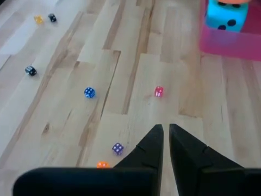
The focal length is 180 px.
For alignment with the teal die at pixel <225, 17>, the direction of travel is right.
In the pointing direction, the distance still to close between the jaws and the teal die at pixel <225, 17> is 30.0 centimetres.
